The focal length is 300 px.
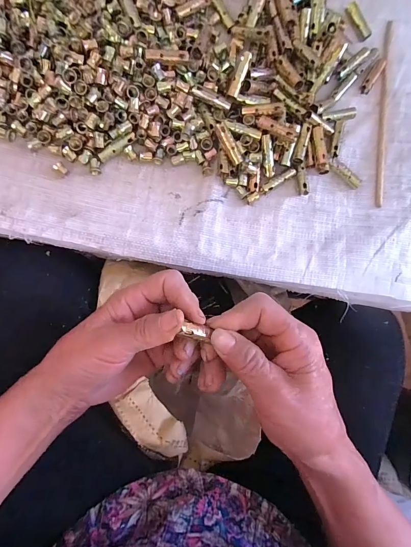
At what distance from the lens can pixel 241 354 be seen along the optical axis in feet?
0.67

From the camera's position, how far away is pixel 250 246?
309 millimetres

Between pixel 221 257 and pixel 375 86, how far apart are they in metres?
0.26

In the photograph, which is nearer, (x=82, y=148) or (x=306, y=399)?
(x=306, y=399)

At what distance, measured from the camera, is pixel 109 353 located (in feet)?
0.68

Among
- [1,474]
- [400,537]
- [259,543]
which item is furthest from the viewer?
[259,543]

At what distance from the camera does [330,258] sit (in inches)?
12.24

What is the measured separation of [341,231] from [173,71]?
9.14 inches

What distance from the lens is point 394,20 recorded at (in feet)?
1.14

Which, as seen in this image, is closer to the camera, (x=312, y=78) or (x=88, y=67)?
(x=88, y=67)

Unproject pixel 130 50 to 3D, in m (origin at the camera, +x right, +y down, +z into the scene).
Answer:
(-0.069, -0.206, 0.281)

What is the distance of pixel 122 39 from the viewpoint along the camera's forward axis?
0.28m

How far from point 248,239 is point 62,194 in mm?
184

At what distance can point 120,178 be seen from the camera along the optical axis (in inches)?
11.79

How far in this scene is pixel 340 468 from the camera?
0.685 feet

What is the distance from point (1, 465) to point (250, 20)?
1.497 feet

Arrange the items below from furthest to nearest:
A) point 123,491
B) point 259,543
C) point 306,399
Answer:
1. point 123,491
2. point 259,543
3. point 306,399

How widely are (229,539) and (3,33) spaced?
0.48m

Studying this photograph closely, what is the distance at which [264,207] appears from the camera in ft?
1.03

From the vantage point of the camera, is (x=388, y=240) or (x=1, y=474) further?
(x=388, y=240)

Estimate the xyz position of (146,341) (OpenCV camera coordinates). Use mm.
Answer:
(-40, 46, 204)

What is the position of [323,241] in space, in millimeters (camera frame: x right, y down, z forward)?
(123, -34, 318)

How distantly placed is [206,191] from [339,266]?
6.10 inches
